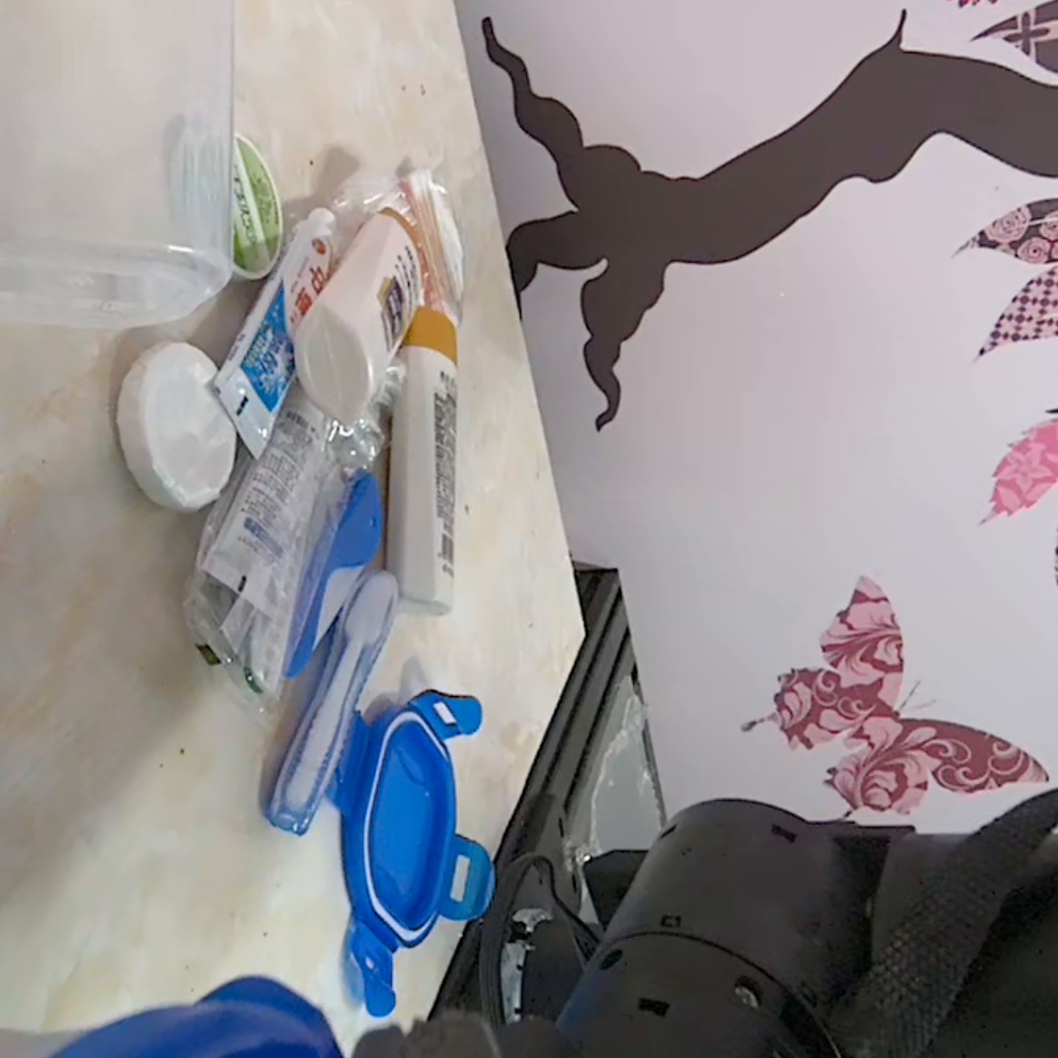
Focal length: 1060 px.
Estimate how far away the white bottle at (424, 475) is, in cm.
43.6
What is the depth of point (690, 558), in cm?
74.9
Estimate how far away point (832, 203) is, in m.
0.631
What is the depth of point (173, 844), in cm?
30.4
